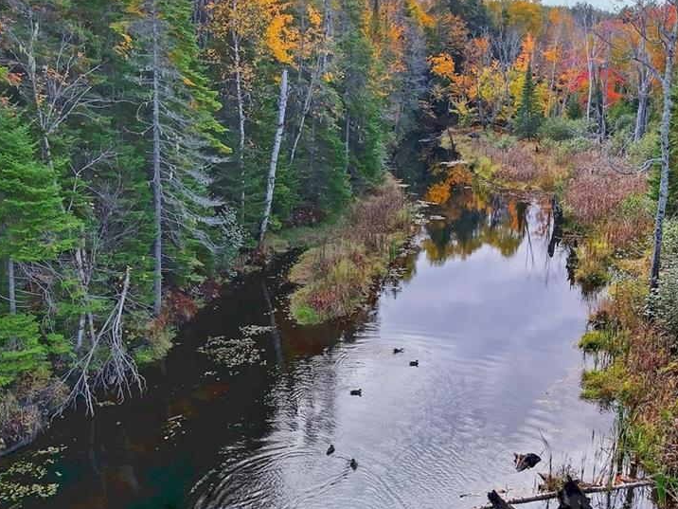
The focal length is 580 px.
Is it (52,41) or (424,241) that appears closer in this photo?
(52,41)

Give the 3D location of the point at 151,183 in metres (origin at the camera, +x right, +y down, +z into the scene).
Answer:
(-6.58, -2.50, 20.95)

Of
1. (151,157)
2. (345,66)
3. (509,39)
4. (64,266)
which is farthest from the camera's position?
(509,39)

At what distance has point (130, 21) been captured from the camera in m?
19.6

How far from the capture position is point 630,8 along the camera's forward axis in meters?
17.5

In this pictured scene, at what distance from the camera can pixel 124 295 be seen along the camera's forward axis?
16223mm

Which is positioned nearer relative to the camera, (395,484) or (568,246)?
(395,484)

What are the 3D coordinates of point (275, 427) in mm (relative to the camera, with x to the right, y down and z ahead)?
(-1638, 4467, 15113)

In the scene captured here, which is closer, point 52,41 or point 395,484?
point 395,484

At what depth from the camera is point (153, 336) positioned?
1974 centimetres

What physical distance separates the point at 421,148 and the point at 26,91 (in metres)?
53.3

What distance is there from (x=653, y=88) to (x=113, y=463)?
151 feet

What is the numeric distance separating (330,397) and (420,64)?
56.6 m

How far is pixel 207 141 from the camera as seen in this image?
2220 cm

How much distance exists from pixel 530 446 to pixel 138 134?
51.4 feet

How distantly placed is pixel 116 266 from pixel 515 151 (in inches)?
1603

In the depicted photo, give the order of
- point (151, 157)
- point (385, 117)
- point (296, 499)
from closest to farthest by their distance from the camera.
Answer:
1. point (296, 499)
2. point (151, 157)
3. point (385, 117)

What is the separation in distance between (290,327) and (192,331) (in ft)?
11.4

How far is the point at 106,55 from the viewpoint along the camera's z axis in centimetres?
2052

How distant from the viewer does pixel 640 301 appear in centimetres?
1830

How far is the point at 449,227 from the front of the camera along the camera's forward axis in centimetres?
3589

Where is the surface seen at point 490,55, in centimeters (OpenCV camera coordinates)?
(1786, -2334, 6799)

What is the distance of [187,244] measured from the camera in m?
22.0
